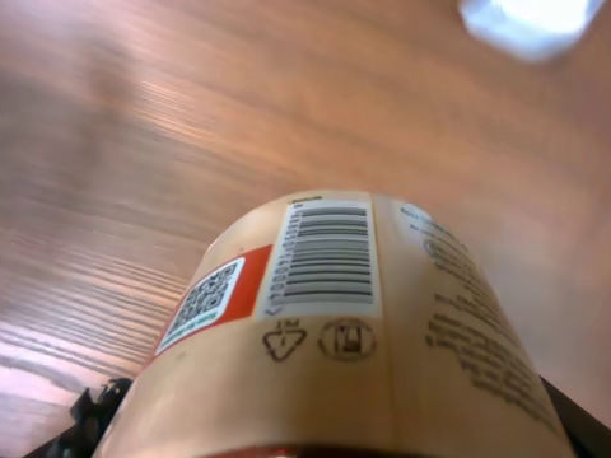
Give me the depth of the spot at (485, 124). roughly 15.5 in
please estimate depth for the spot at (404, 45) roughly 14.9 in
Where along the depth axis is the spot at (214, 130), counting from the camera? roughly 14.8 in
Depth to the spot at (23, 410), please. roughly 15.7 in
